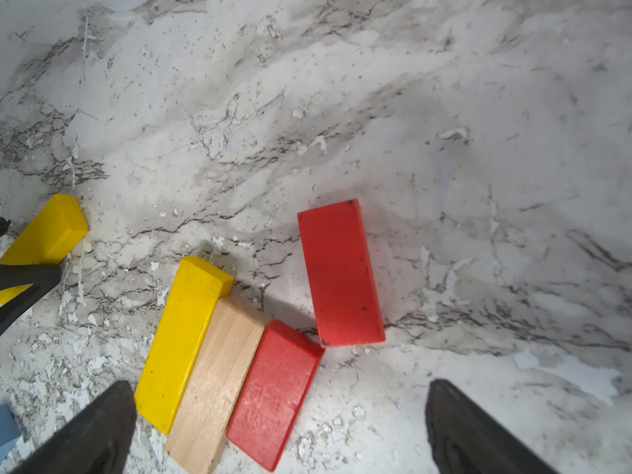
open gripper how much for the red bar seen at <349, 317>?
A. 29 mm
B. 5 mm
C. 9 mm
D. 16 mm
A

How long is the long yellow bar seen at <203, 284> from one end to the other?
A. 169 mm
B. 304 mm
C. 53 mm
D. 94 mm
D

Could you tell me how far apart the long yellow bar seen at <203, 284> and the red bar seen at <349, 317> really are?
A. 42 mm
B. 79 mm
B

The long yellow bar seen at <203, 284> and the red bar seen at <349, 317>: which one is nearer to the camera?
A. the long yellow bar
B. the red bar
B

